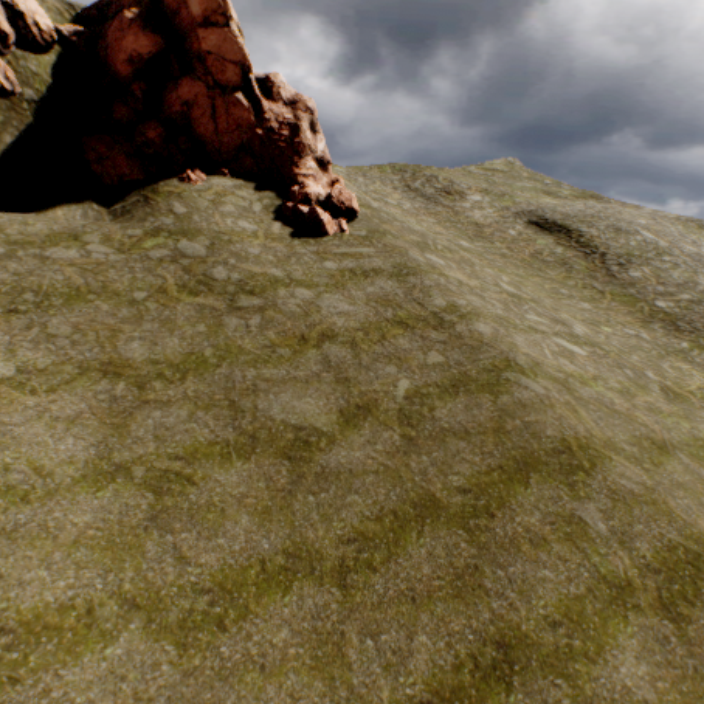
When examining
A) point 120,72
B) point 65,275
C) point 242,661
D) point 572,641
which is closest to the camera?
point 242,661

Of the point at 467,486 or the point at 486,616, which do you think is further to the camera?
the point at 467,486

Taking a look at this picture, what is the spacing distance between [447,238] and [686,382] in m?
17.3

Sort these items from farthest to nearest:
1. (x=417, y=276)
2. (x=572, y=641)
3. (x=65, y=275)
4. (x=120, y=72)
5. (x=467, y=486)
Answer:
1. (x=120, y=72)
2. (x=417, y=276)
3. (x=65, y=275)
4. (x=467, y=486)
5. (x=572, y=641)

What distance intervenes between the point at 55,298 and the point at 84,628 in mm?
9498

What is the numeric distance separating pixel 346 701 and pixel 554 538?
5.52 meters

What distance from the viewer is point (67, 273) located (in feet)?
50.5

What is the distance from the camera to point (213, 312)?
1556 centimetres

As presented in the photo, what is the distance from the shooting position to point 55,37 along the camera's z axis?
21224 millimetres

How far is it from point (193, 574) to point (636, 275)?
104ft

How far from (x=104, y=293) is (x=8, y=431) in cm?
559

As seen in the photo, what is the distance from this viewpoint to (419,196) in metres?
42.7

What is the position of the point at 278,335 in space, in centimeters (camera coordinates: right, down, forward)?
(-223, -51, 1525)

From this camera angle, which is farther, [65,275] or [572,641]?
[65,275]

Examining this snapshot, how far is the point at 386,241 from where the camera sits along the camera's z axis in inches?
827

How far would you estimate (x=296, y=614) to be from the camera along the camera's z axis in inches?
368

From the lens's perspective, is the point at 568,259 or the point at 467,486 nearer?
the point at 467,486

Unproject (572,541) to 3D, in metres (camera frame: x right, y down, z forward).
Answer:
(4.92, 4.21, 10.92)

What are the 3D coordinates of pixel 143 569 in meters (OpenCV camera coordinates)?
(-3.88, 4.06, 9.45)

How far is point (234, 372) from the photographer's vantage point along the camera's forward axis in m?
13.8

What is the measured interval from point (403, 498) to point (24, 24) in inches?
919

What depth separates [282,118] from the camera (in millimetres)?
23836

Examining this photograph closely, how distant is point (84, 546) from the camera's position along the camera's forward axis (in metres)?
9.43
